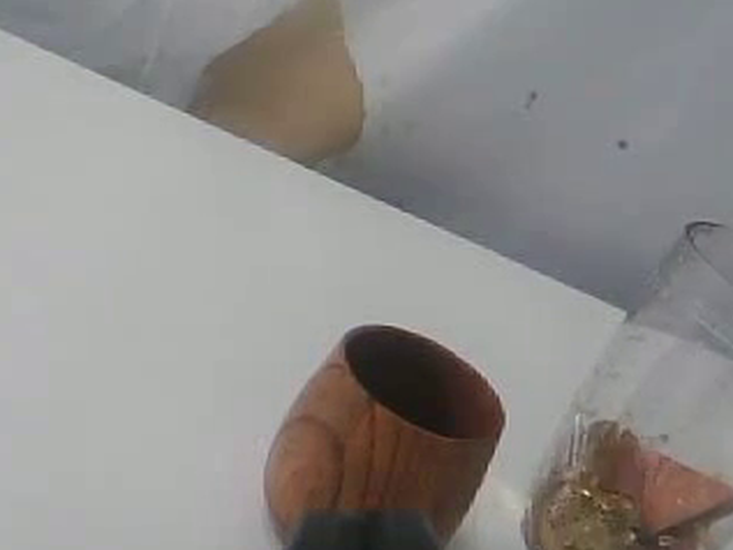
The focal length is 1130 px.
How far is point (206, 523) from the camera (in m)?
0.41
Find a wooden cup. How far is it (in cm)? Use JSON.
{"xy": [389, 428], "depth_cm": 36.7}
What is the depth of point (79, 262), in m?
0.52
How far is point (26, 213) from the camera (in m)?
0.54
